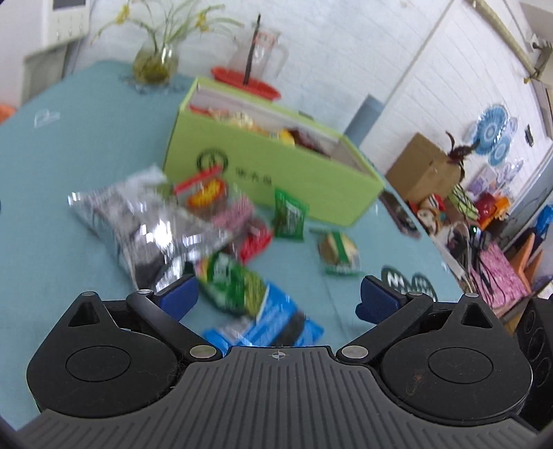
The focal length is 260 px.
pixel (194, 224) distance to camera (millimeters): 183
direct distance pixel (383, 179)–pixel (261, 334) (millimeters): 660
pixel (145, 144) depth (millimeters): 307
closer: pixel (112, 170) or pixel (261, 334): pixel (261, 334)
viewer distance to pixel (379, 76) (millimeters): 713
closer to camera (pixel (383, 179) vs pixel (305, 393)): pixel (305, 393)
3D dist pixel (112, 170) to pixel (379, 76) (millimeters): 805
